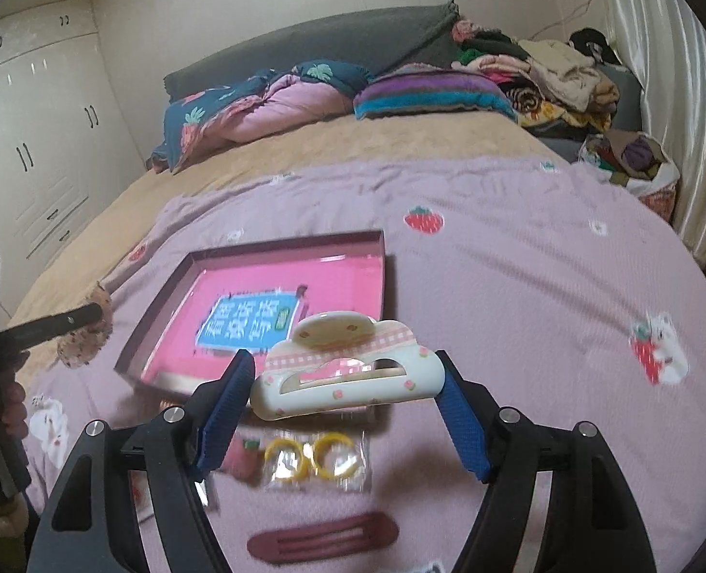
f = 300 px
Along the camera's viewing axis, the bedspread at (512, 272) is 30 centimeters out.
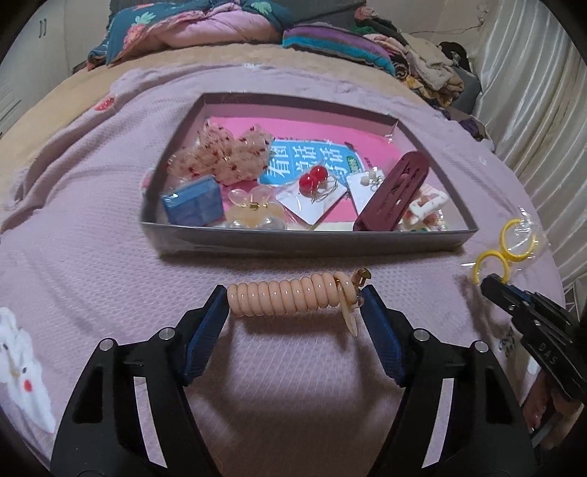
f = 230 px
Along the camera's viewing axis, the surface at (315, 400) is 11 centimeters out.
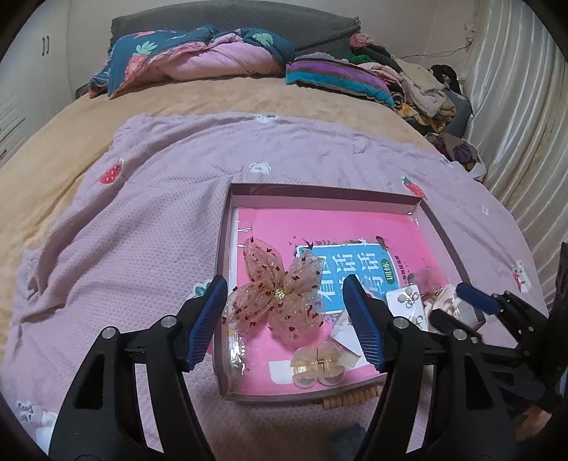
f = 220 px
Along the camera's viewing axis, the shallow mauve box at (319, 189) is 28 centimeters out.
